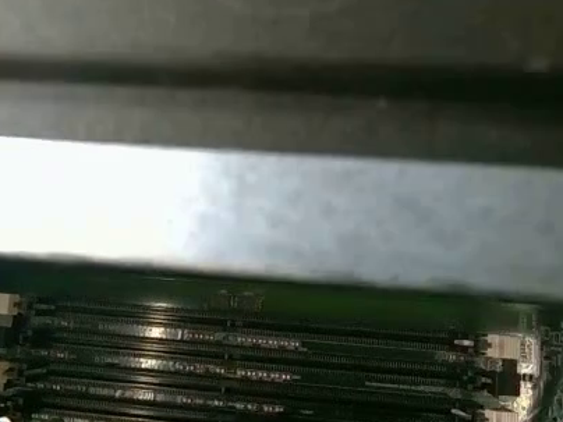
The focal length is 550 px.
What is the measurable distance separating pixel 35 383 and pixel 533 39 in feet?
0.600

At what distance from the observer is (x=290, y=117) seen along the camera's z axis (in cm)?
3.0

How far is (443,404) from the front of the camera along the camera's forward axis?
167 millimetres

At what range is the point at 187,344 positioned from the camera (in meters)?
0.176

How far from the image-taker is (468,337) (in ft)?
0.554

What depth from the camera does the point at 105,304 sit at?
0.180 meters

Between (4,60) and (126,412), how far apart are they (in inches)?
6.44

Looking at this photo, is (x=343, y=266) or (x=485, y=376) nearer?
(x=343, y=266)

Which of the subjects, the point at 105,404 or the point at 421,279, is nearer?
the point at 421,279

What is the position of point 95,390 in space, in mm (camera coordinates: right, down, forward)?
(-60, 58, 174)

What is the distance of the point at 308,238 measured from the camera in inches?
1.15

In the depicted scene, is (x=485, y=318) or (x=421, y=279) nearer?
(x=421, y=279)

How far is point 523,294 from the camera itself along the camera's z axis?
0.028 m

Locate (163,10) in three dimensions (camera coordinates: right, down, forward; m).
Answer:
(-0.006, -0.011, 0.030)

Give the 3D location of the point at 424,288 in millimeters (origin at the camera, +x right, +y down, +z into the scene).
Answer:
(7, 4, 28)

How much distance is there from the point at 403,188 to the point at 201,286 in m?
0.156

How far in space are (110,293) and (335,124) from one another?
165 mm

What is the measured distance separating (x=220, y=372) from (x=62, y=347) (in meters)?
0.053

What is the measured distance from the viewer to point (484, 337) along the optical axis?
0.536 feet

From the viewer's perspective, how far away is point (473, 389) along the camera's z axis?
0.162m
